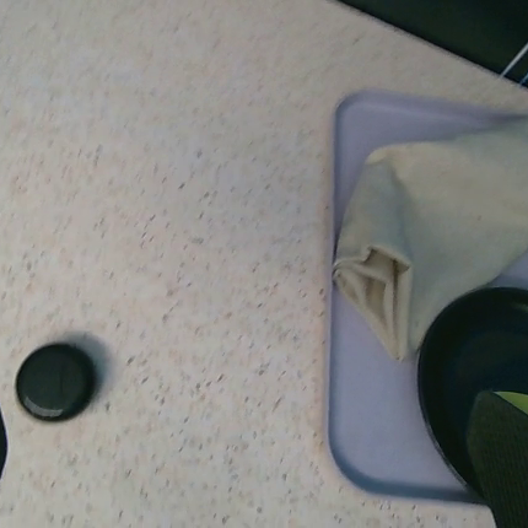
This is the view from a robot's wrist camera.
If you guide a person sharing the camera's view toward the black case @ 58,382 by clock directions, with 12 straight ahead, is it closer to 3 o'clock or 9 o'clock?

9 o'clock.

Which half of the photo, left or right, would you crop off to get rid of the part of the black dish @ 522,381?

Right.

